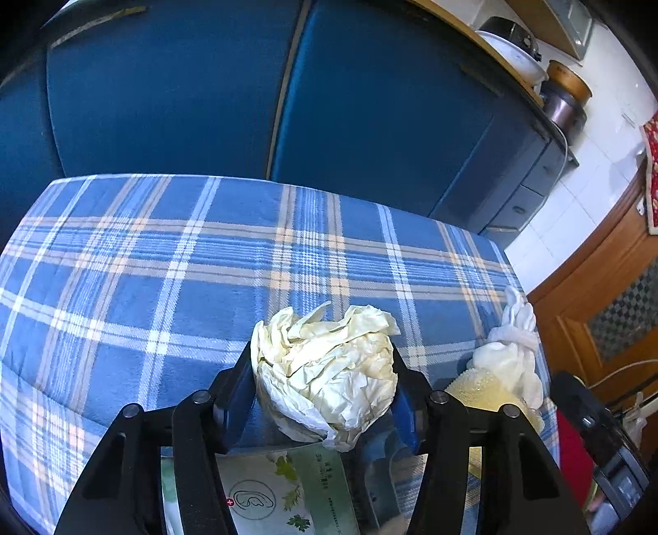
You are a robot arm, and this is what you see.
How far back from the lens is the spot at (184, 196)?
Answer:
6.9 inches
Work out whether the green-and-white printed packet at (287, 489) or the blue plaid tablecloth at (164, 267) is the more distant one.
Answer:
The blue plaid tablecloth
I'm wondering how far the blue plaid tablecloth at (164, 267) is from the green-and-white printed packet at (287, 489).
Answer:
5.5 inches
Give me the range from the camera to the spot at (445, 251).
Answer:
8.3 inches
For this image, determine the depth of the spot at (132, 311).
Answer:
4.6 inches
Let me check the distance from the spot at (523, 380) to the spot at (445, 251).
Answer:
5.3 inches
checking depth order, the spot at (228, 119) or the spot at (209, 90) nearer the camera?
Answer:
The spot at (209, 90)
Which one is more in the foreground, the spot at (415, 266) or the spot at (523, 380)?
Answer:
The spot at (523, 380)
